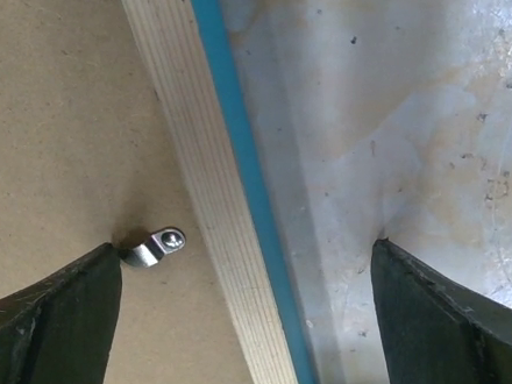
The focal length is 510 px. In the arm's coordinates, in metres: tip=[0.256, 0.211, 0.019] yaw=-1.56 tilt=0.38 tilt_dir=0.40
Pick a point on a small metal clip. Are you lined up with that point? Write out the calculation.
Small metal clip: at (165, 241)
Going straight down, the gripper lands at: (246, 249)
Offset right in the image ≈ -0.025 m
Offset up in the image ≈ 0.001 m
Image right, in the arm's axes = (cos(yaw), sin(yaw)) = (cos(-1.56), sin(-1.56)) = (0.011, -1.000)
Image up, in the arm's axes = (-sin(yaw), cos(yaw)) = (1.000, 0.011)
Move = offset right × image right + offset up × image up = -0.025 × (0.011, -1.000) + 0.001 × (1.000, 0.011) = (0.001, 0.025) m
New position = tip + move = (0.256, 0.211) + (0.001, 0.025) = (0.257, 0.236) m
Length of the move = √(0.001² + 0.025²) = 0.025 m
Lined up (within 0.02 m)? 0.025 ≥ 0.02, so no
